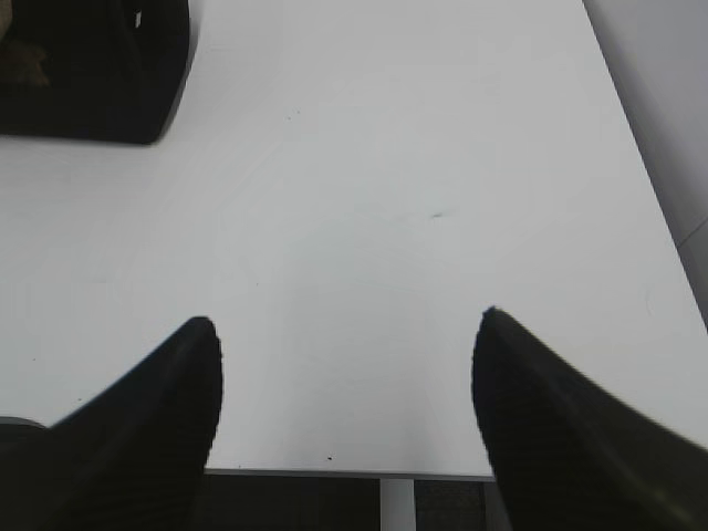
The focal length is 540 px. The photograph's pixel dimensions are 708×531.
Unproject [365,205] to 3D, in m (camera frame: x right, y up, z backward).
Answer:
(0.007, 0.030, -0.407)

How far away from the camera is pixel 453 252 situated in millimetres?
390

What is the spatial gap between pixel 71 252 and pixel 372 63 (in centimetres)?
29.4

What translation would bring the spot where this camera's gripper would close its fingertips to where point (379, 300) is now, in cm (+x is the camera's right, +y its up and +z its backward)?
(1.7, -1.2, -24.5)

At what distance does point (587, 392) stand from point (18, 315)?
0.356m

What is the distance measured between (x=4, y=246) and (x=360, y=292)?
0.789ft

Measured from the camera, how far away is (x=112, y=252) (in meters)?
0.370

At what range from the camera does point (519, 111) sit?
47.4cm

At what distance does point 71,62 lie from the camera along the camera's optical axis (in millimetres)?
373

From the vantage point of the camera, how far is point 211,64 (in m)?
0.477

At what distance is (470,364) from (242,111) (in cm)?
27.1

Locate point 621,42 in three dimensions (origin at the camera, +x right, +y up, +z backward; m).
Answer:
(0.265, 0.203, -0.549)

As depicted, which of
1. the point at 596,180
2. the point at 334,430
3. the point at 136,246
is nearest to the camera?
the point at 334,430

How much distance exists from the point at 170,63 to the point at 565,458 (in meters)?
0.441

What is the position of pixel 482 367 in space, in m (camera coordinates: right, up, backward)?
(0.026, -0.026, -0.113)

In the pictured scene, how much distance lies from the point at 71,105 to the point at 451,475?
36.0cm

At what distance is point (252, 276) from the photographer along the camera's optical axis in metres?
0.368

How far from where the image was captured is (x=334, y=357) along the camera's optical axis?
1.121 ft

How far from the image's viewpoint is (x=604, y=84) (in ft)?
1.638

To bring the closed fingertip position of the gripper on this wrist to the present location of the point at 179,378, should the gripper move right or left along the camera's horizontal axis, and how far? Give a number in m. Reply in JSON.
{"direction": "left", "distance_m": 0.029}

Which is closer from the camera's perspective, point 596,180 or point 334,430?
point 334,430

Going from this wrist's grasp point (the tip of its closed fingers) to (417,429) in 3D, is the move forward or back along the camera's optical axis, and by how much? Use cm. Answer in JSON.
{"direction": "forward", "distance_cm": 20.2}

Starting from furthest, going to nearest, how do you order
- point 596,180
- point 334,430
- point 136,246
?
1. point 596,180
2. point 136,246
3. point 334,430

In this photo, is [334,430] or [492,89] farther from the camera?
[492,89]

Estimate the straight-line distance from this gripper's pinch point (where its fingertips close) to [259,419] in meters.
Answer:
0.219

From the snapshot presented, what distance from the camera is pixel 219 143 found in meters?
0.429

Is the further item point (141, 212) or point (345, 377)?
point (141, 212)
